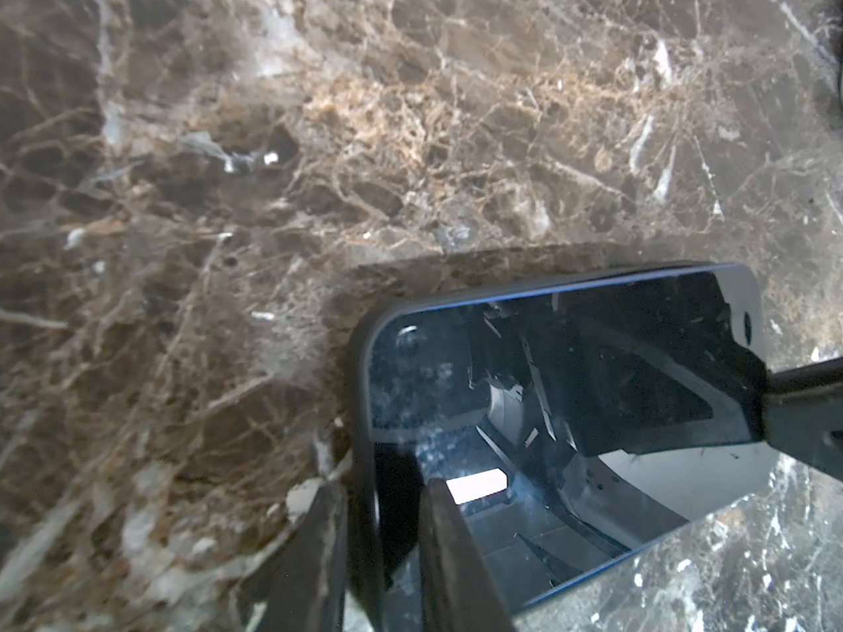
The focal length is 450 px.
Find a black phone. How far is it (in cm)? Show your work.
Pixel: (565, 394)
Edges: (538, 280), (577, 583)
Size in pixels = sqrt((577 - 538)**2 + (583 - 280)**2) = 305 px
True size ~ 7.6 cm
Distance from the camera = focal length * true size / size in pixels = 450 * 7.6 / 305 = 11.2 cm
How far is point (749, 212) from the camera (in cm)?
18.6
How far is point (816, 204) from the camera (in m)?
0.214
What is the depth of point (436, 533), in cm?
7.7
